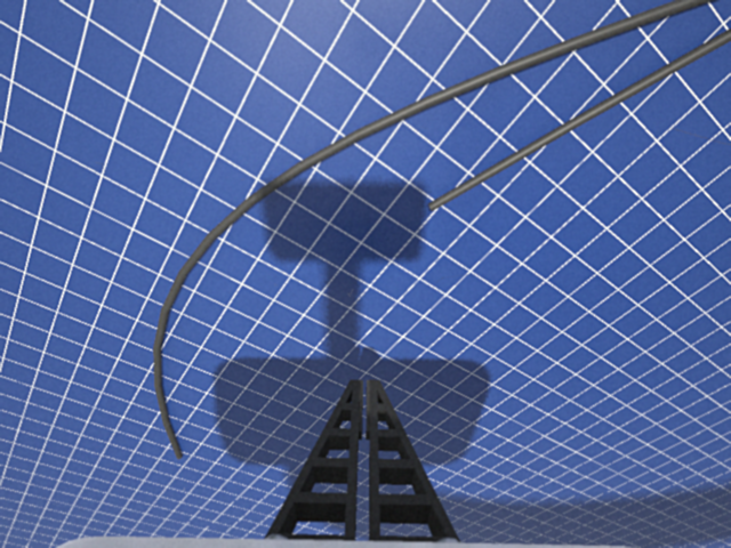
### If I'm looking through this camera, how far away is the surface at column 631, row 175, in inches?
5.1

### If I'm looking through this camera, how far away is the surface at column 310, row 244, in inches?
5.6

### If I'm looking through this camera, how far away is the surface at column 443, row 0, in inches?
4.0

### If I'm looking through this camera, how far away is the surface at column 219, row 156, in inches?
4.9

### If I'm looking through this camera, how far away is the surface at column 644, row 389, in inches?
7.6

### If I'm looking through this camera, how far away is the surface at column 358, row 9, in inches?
4.0

